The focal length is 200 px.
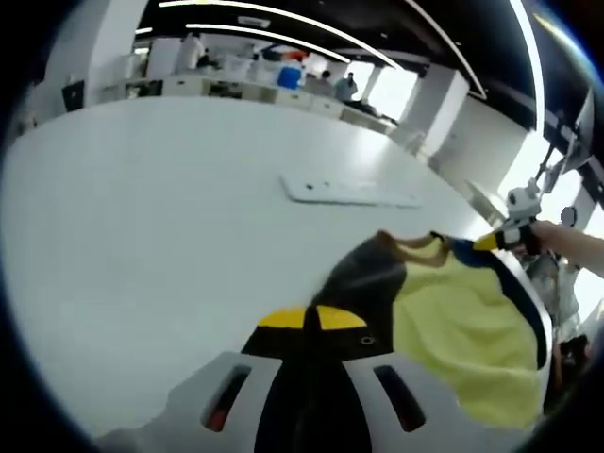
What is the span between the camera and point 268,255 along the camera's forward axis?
0.154 metres

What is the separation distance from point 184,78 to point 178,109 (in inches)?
61.42

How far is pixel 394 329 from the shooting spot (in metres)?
0.126

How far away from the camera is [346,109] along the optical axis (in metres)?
2.163

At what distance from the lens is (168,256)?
0.118m

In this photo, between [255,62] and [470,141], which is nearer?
[255,62]

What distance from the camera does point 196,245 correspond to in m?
0.135

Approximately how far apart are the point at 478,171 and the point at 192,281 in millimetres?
4712

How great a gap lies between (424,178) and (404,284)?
0.507 m

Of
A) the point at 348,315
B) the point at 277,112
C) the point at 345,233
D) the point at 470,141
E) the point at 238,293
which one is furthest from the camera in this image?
the point at 470,141

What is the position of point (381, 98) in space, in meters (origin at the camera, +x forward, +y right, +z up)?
(4.432, 1.945, 3.340)

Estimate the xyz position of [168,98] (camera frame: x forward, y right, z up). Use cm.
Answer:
(44.9, -47.4, 41.4)

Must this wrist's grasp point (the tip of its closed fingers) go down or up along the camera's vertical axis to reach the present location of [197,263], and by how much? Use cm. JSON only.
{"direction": "up", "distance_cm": 2.1}

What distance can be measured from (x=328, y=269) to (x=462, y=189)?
4.614 m

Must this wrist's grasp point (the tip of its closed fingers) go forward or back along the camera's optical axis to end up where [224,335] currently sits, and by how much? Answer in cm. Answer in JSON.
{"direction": "back", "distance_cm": 2.8}

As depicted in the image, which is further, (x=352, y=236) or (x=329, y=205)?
(x=329, y=205)

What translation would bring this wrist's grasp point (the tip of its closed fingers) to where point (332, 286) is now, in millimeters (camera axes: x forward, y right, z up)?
(10, 18, 6)

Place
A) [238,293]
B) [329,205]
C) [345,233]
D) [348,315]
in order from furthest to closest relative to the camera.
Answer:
1. [329,205]
2. [345,233]
3. [238,293]
4. [348,315]

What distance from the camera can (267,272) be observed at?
0.142 metres

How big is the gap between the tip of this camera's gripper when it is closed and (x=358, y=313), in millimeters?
39

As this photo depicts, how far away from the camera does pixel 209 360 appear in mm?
82

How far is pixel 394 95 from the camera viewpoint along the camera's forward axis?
410.7 centimetres

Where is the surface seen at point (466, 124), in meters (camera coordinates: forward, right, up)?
(2.988, 3.447, 2.153)

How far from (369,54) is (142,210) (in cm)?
644.8

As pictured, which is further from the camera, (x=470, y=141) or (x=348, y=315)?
(x=470, y=141)

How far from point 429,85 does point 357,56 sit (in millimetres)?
2983

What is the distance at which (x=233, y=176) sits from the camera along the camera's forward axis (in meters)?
0.218
